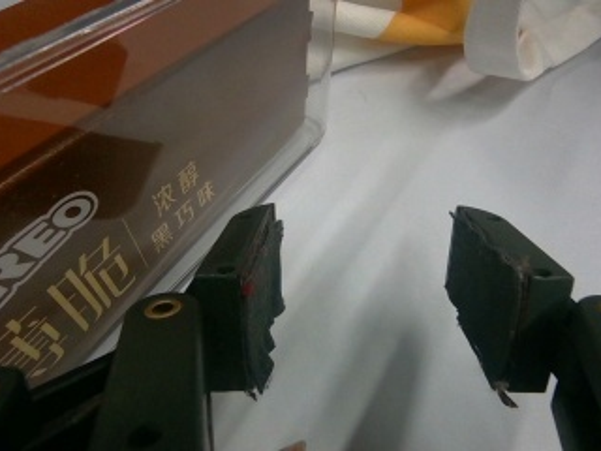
Input: camera to the surface at <581, 87> distance pls
Roughly is fine.
Output: Approx. 0.19 m
Input: Is the camera closer to the surface at <389, 124> than to the surface at <498, 354>? Return a boolean.
Output: False
Input: Is the surface at <562, 134> more remote from the camera than the surface at <367, 382>? Return a boolean.
Output: True
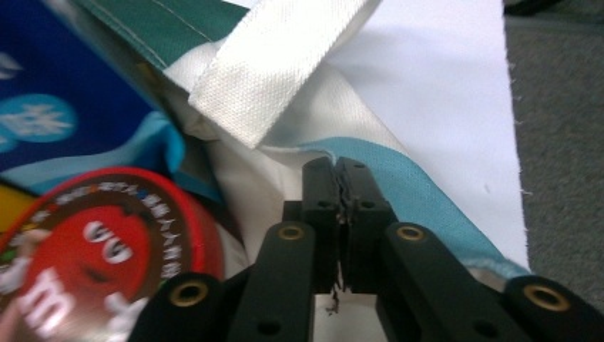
Input: camera to the surface at <435, 154> distance pls
Roughly is fine.
Output: Approx. 0.17 m
Input: Is the camera closer to the surface at <560, 265> than to the surface at <326, 311>? Return a boolean.
Output: False
Input: Is the surface at <99, 235> more remote from the camera than the surface at <257, 215>? Return a boolean.
Output: False
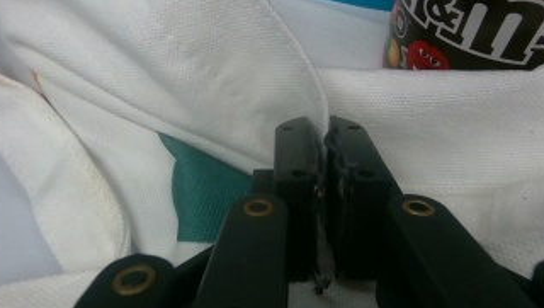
Input: camera to the surface at <106, 34> distance pls
Roughly is fine.
Output: Approx. 0.10 m
